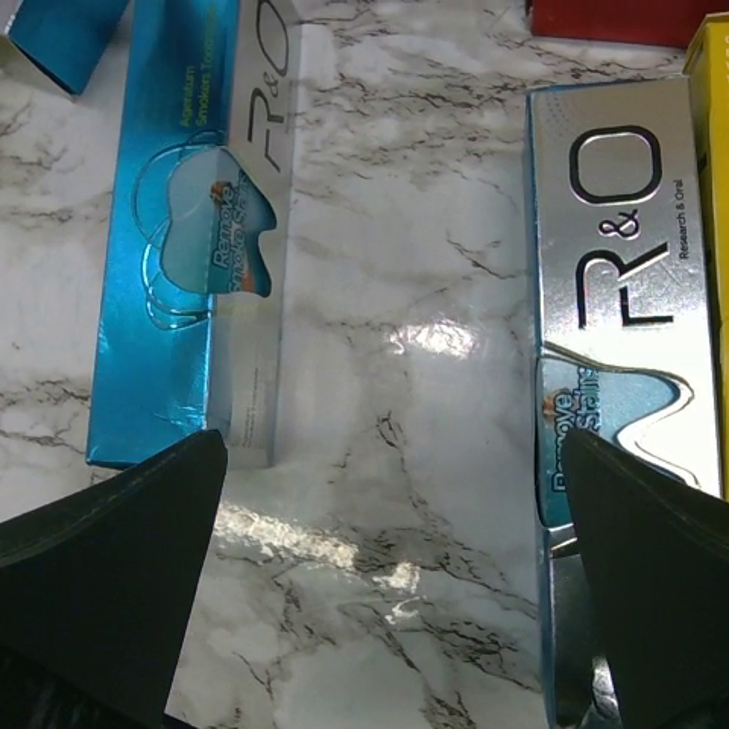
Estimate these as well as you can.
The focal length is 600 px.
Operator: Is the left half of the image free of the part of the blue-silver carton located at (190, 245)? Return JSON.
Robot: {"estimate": "no"}
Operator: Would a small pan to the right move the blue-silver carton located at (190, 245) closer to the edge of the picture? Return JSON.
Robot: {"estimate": "yes"}
